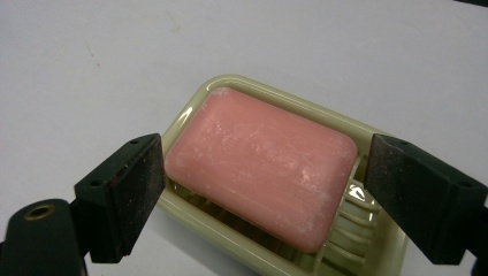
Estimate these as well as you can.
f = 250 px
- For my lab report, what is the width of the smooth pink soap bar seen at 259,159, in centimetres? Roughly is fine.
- 5 cm
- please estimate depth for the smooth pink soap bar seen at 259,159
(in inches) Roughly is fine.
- 4 in
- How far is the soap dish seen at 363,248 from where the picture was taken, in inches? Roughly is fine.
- 4 in
